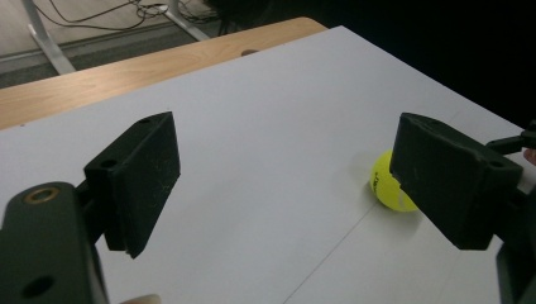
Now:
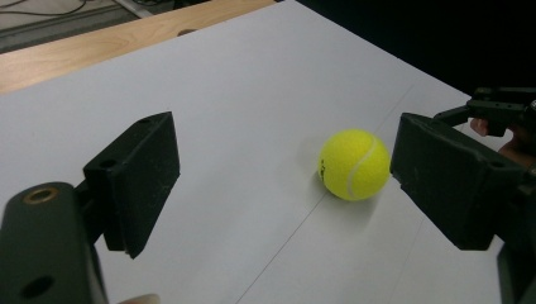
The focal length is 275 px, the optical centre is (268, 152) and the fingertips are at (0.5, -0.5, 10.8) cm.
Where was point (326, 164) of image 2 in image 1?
[380, 175]
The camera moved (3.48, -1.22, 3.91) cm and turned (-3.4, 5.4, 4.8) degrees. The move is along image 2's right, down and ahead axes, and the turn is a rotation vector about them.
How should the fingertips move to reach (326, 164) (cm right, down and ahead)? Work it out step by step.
In image 1: (380, 175)
Lens distortion: small
Without the rotation = (380, 175) rotated by (3.4, -5.4, -4.8) degrees = (351, 150)
Shift in x = 351 - 326 = 25 px
Pixels from centre = 351 - 268 = 83 px
Depth = (focal length * move right - pixels from centre * move ahead) / shift = (275 * 3.48 - 83 * 3.91) / 25 = (957 - 324.53) / 25 = 632.47 / 25 = 25.3 cm
Right of the camera = (x - centre x) * depth / focal length = (326 - 268) * 25.3 / 275 = 5.3 cm
Down from the camera = (y - centre y) * depth / focal length = (164 - 152) * 25.3 / 275 = 1.1 cm
From the fingertips = (right, down, depth) - fingertips = (5.3, 1.1, 25.3) - (0.5, -0.5, 10.8) = (4.8, 1.6, 14.5) cm
Between the fingers? no
